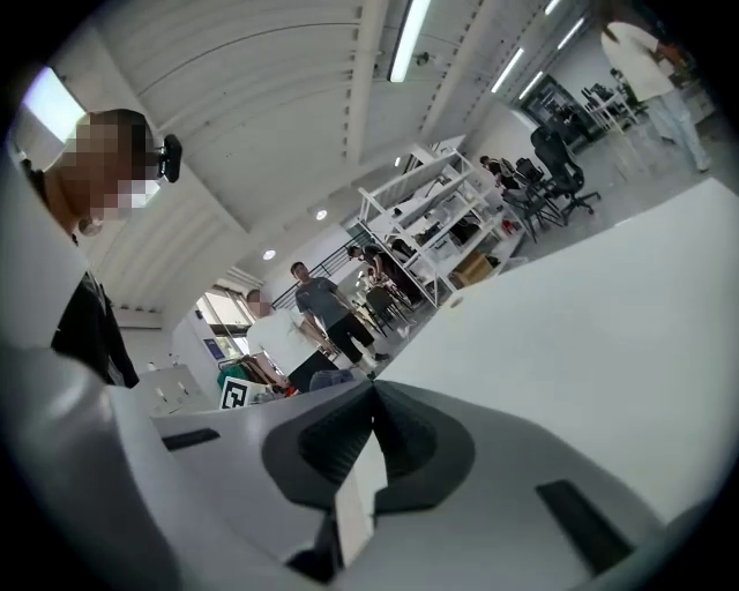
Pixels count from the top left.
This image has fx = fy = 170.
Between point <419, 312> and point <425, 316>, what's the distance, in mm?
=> 377mm
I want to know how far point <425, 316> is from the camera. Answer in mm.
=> 2464mm
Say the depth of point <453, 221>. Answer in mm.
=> 2005mm
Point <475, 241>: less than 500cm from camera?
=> yep
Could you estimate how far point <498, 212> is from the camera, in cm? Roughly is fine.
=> 229cm
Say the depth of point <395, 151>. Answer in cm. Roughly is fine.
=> 268cm
